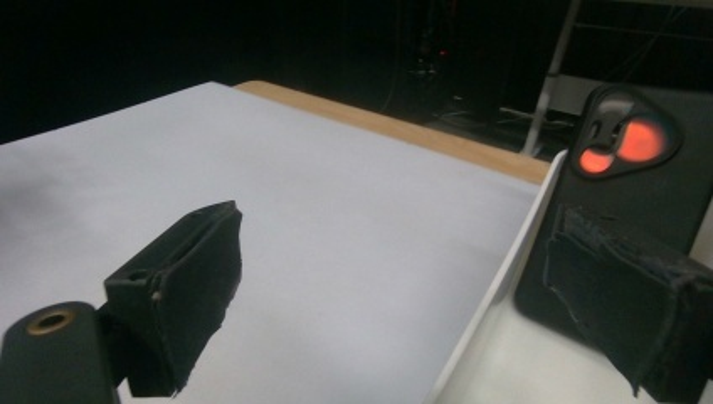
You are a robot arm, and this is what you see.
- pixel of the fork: Not found.
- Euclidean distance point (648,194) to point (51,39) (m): 1.283
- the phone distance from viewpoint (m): 0.223
